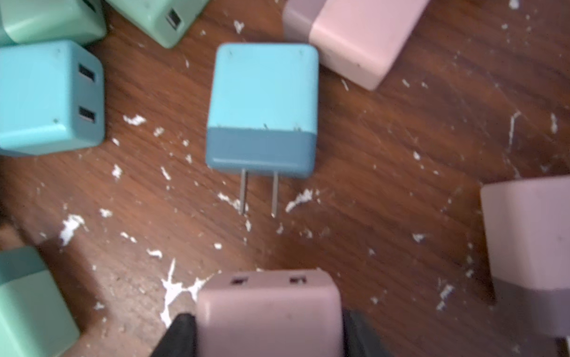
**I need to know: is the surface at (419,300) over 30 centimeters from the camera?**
no

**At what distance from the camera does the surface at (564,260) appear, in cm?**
11.4 centimeters

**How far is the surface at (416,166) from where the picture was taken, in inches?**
5.7 inches

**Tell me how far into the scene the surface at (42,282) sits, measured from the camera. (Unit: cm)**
13.2 centimeters

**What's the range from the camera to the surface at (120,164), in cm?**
14.9 centimeters

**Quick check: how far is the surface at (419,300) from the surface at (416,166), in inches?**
2.0 inches

